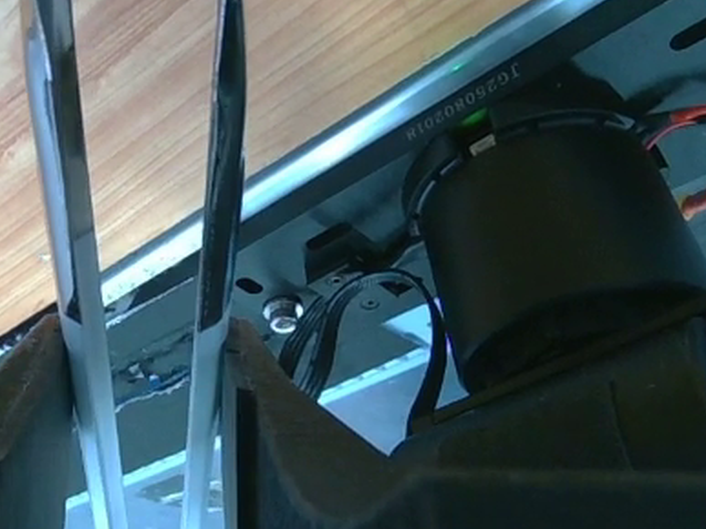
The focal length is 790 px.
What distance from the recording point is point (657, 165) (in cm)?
23.8

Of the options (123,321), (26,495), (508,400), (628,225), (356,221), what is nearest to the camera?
(26,495)

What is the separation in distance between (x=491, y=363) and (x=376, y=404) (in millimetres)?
166

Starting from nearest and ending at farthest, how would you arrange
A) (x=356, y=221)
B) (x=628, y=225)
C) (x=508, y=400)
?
(x=508, y=400) → (x=628, y=225) → (x=356, y=221)

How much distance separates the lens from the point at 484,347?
7.80 inches

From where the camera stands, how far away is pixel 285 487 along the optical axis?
0.240ft

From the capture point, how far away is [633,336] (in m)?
0.154

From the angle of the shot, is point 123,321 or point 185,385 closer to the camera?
point 123,321

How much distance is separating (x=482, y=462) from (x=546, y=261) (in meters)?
0.056

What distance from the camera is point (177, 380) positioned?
0.319 meters

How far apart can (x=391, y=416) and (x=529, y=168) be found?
0.640 ft

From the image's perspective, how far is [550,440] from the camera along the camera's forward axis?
14.8cm

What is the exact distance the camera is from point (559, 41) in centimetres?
20.9

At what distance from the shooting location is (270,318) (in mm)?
285

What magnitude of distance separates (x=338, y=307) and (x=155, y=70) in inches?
4.65

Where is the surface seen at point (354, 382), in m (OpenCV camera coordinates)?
(-0.001, 0.050, 0.342)

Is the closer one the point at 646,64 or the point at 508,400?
the point at 508,400

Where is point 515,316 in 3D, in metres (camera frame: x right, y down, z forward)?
(0.035, 0.012, 0.190)

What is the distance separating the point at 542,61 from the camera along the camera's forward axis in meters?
0.211

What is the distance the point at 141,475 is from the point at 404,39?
270 millimetres

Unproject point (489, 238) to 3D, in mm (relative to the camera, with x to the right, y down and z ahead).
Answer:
(32, -7, 200)

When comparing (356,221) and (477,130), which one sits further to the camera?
(356,221)

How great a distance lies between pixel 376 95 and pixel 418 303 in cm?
10.0
